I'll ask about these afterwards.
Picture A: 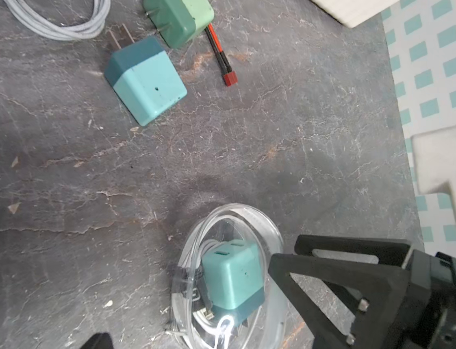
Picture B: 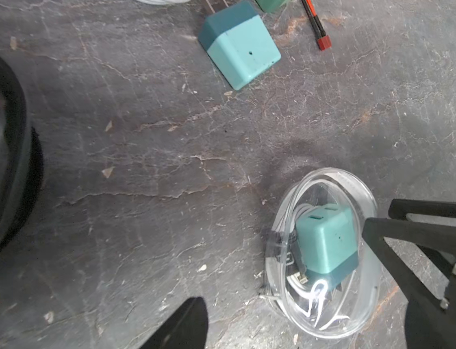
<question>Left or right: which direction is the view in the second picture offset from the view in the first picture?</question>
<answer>Left</answer>
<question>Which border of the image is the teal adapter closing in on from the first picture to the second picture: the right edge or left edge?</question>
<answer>Right edge</answer>
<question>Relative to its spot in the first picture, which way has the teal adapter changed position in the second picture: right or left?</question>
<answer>Right</answer>
